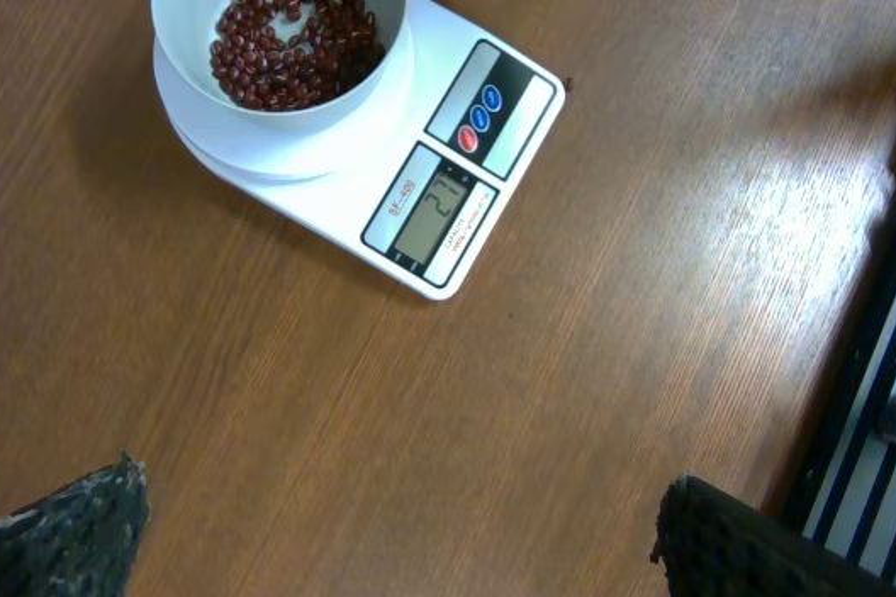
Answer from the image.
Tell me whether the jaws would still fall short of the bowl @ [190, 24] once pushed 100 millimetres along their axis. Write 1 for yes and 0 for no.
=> 1
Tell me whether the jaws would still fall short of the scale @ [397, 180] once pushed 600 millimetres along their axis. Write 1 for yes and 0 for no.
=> 0
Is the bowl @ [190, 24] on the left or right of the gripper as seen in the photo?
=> Left
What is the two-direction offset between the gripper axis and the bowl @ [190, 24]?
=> Left: 112 millimetres and up: 79 millimetres
